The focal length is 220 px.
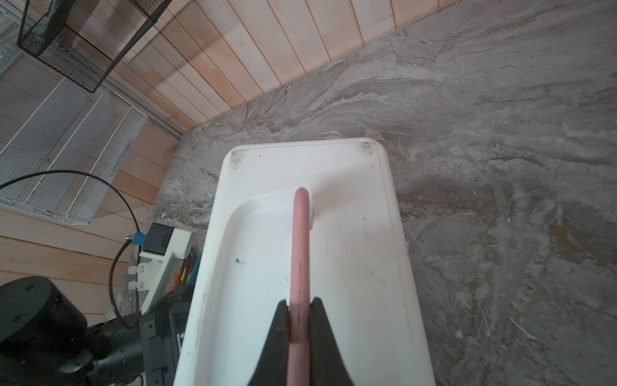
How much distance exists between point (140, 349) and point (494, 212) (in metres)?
0.38

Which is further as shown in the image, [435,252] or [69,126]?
[69,126]

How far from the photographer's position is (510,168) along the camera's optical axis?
0.22 m

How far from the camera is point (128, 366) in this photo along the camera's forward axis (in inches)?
8.29

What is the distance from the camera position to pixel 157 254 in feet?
0.78

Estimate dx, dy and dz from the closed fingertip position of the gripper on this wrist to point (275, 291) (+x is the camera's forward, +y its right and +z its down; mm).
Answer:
(24, -9, 2)

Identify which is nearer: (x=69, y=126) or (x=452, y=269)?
(x=452, y=269)

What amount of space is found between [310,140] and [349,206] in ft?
0.96

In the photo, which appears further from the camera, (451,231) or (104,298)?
(104,298)

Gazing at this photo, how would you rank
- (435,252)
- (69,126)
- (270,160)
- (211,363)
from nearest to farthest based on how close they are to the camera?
1. (211,363)
2. (270,160)
3. (435,252)
4. (69,126)

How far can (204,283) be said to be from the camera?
0.13m

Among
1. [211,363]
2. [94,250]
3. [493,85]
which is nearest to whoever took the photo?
[211,363]

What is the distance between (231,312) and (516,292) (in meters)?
0.24

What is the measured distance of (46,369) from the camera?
0.18 m

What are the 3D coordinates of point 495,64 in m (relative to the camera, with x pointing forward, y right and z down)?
(0.276, 0.260, -0.150)

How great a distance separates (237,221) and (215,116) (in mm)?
689

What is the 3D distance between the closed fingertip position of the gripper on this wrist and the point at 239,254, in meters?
0.06

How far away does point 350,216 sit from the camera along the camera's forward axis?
0.13m

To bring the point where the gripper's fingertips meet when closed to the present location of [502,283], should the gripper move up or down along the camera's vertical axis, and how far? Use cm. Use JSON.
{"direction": "down", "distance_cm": 2.8}

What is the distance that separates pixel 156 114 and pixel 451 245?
2.983 ft

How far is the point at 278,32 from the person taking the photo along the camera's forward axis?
0.48 m

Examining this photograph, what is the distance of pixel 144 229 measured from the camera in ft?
2.14

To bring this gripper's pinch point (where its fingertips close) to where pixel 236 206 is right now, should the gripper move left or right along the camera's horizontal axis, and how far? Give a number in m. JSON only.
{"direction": "left", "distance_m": 0.039}

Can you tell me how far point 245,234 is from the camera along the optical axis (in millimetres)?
148

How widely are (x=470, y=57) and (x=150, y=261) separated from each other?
48.1 cm

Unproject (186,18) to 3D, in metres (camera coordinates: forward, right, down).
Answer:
(0.492, -0.244, -0.367)

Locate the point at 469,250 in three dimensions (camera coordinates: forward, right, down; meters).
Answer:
(0.214, 0.175, 0.057)
